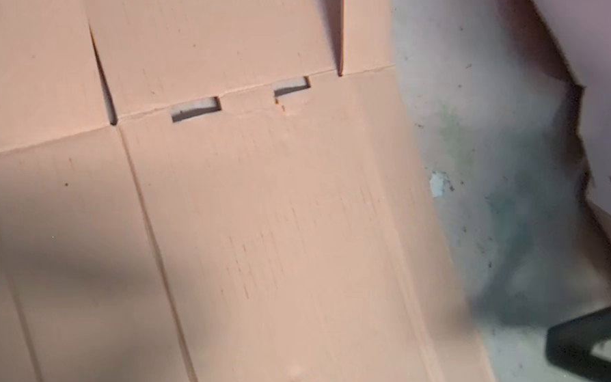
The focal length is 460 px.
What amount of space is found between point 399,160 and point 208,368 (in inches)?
4.81

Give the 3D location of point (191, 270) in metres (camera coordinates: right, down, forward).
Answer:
(-0.034, 0.022, 0.133)

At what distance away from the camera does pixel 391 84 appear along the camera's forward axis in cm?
22.3

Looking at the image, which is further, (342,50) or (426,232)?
(426,232)

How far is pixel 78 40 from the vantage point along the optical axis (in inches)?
4.54

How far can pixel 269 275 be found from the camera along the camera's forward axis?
0.511ft

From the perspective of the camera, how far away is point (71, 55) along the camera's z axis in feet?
0.37

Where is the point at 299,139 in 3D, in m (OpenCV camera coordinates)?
(-0.004, -0.017, 0.175)

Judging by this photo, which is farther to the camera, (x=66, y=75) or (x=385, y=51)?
(x=385, y=51)

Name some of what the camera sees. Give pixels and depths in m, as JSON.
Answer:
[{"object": "creased panels", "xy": [219, 230], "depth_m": 0.143}]

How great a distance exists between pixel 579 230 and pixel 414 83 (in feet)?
0.52

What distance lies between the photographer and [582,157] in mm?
357

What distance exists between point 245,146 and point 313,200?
0.03 meters

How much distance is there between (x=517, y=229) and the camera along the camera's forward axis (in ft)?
0.93

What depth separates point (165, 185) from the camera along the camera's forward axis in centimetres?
13.1

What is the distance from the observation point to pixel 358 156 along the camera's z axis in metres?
0.20

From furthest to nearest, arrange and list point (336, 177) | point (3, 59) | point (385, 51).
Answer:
1. point (385, 51)
2. point (336, 177)
3. point (3, 59)
